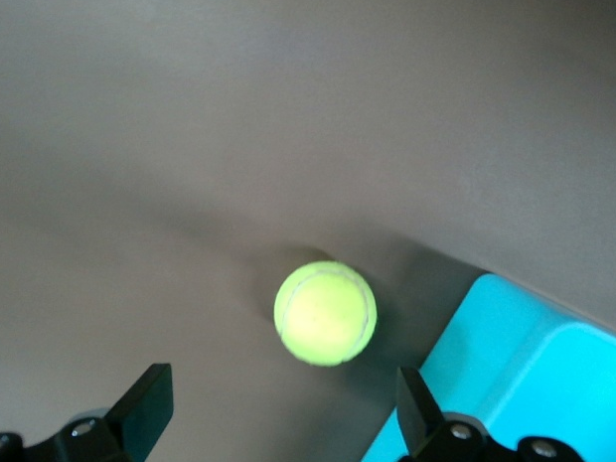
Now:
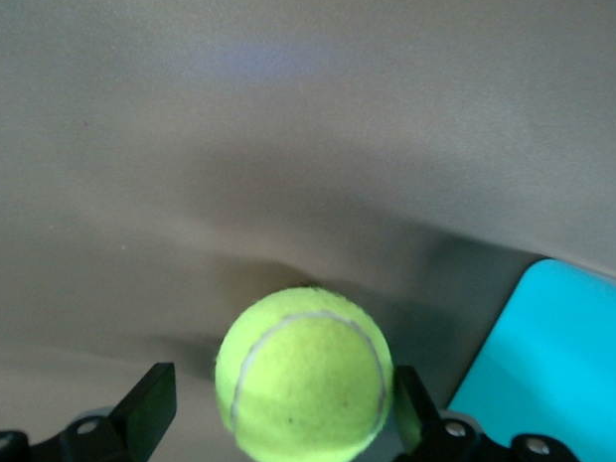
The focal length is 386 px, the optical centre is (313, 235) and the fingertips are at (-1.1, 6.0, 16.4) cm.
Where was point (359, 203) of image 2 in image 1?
[369, 219]
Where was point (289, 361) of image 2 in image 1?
[318, 290]
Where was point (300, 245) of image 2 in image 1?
[332, 239]
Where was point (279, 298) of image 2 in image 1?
[317, 264]
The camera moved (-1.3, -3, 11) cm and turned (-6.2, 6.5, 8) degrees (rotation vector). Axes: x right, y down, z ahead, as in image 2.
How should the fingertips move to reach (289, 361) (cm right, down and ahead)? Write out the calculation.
In image 1: (318, 290)
Lens distortion: small
With the camera's turn undone = (318, 290) rotated by (6.2, -6.5, -8) degrees = (279, 250)
Parallax in y = 250 - 361 = -111 px
Pixels from centre = 250 - 235 = 15 px
Depth = (focal length × move down - pixels from centre × move ahead) / parallax = (386 × (-3) - 15 × 11) / (-111) = (-1158 - 165) / (-111) = -1323 / (-111) = 11.9 cm
Right of the camera = (x - centre x) × depth / focal length = (289 - 313) × 11.9 / 386 = -0.7 cm
Down from the camera = (y - centre y) × depth / focal length = (361 - 235) × 11.9 / 386 = 3.9 cm
From the fingertips = (right, down, depth) - fingertips = (-0.7, 3.9, 11.9) - (-1.1, 6.0, 16.4) = (0.4, -2.1, -4.5) cm
Between the fingers? no
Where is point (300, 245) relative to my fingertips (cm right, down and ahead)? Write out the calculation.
In image 1: (332, 239)
Lens distortion: small
With the camera's turn undone = (332, 239) rotated by (6.2, -6.5, -8) degrees = (286, 198)
Parallax in y = 198 - 245 = -47 px
Pixels from centre = 198 - 235 = -37 px
Depth = (focal length × move down - pixels from centre × move ahead) / parallax = (386 × (-3) - (-37) × 11) / (-47) = (-1158 - (-407)) / (-47) = -751 / (-47) = 16.0 cm
Right of the camera = (x - centre x) × depth / focal length = (300 - 313) × 16.0 / 386 = -0.5 cm
Down from the camera = (y - centre y) × depth / focal length = (245 - 235) × 16.0 / 386 = 0.4 cm
From the fingertips = (right, down, depth) - fingertips = (-0.5, 0.4, 16.0) - (-1.1, 6.0, 16.4) = (0.6, -5.6, -0.4) cm
Between the fingers? no
